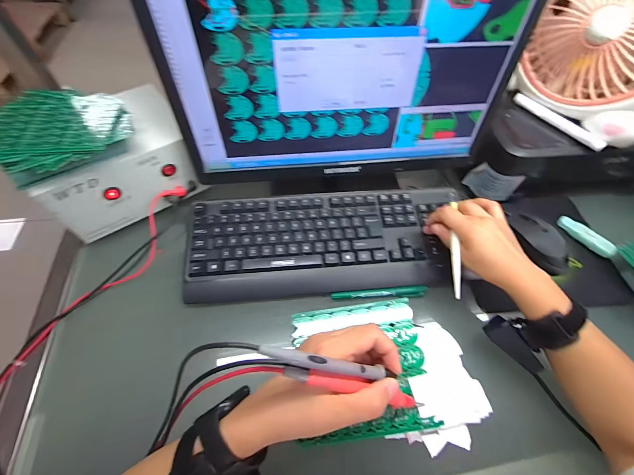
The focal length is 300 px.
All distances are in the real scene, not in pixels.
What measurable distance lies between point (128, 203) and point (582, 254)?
2.362 ft

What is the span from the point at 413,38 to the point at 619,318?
20.46 inches

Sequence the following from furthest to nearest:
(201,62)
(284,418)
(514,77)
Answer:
(514,77)
(201,62)
(284,418)

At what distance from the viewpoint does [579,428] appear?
0.338 meters

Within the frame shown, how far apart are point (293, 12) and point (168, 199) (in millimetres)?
317

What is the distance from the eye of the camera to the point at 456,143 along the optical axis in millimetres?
459

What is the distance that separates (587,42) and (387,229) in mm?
352

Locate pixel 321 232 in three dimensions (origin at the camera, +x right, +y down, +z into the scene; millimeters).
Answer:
(7, -7, 448)

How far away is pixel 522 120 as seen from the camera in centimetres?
46.4

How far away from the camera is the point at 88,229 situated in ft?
1.443

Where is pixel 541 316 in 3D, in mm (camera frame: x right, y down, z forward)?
(256, 91, 337)

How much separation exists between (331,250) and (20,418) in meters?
0.416

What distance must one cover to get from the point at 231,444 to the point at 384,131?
1.331ft

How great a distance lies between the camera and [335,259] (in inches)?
17.00

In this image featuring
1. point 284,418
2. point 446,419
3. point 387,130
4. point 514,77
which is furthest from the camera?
point 514,77

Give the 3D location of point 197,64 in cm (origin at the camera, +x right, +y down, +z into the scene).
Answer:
(-13.5, -19.6, 34.1)

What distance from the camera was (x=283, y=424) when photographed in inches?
9.14

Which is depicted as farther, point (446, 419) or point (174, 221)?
point (174, 221)

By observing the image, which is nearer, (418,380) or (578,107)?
(418,380)

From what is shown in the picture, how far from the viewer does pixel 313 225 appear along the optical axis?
0.451 metres

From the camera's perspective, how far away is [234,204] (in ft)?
1.523

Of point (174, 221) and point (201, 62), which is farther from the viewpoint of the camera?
point (174, 221)

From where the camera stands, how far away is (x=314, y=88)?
0.371 metres
